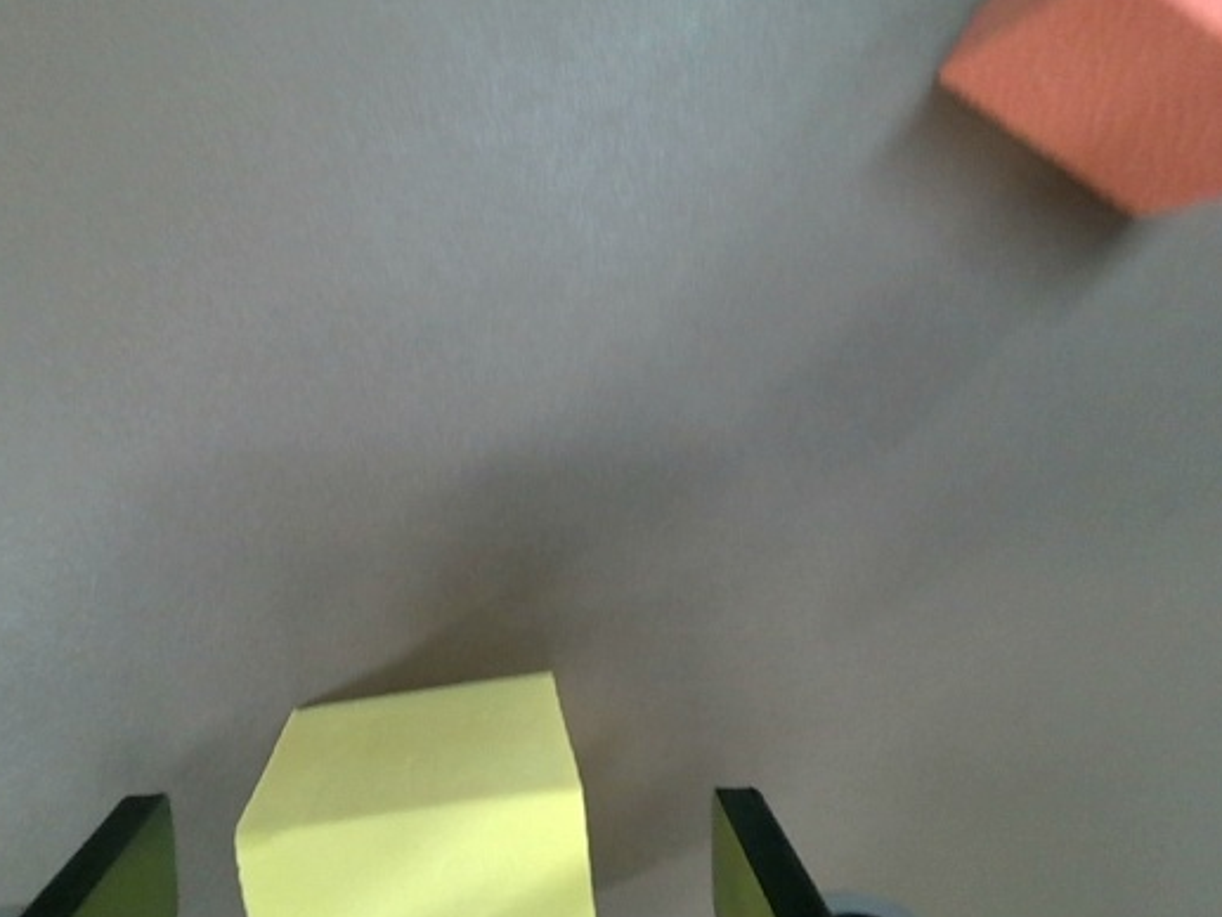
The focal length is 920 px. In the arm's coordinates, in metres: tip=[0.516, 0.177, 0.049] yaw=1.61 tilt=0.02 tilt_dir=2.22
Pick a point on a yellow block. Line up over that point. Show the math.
Yellow block: pixel (424, 868)
Spot straight below the gripper: (445, 782)
Gap right in the image: about -0.004 m
Gap up in the image: about -0.013 m
Image right, in the arm's axes = (cos(yaw), sin(yaw)) = (cos(1.61), sin(1.61)) = (-0.039, 0.999)
Image up, in the arm's axes = (-sin(yaw), cos(yaw)) = (-0.999, -0.039)
Move = gap right * image right + gap up * image up = -0.004 * (-0.039, 0.999) + (-0.013) * (-0.999, -0.039) = (0.013, -0.003) m
Target = tip + move = (0.516, 0.177) + (0.013, -0.003) = (0.529, 0.174) m
Length of the move = sqrt(0.013^2 + (-0.003)^2) = 0.013 m
Lined up before the move (within 0.02 m)? 0.013 < 0.02, so yes
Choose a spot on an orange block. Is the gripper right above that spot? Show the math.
Orange block: pixel (1128, 57)
Spot straight below the gripper: (445, 782)
Gap right in the image: about 0.130 m
Gap up in the image: about 0.134 m
Image right, in the arm's axes = (cos(yaw), sin(yaw)) = (cos(1.61), sin(1.61)) = (-0.039, 0.999)
Image up, in the arm's axes = (-sin(yaw), cos(yaw)) = (-0.999, -0.039)
Move = gap right * image right + gap up * image up = 0.130 * (-0.039, 0.999) + 0.134 * (-0.999, -0.039) = (-0.139, 0.125) m
Target = tip + move = (0.516, 0.177) + (-0.139, 0.125) = (0.377, 0.302) m
Length of the move = sqrt((-0.139)^2 + 0.125^2) = 0.187 m
Lined up (within 0.02 m)? 0.187 >= 0.02, so no
